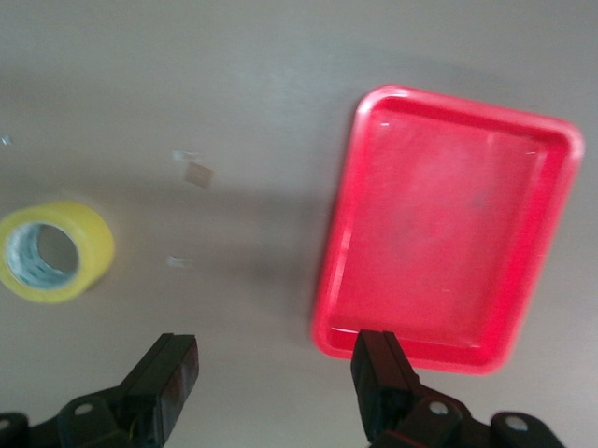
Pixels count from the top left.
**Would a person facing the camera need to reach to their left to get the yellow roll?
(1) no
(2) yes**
(1) no

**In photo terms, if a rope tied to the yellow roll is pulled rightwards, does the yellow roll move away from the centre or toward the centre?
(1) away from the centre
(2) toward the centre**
(2) toward the centre

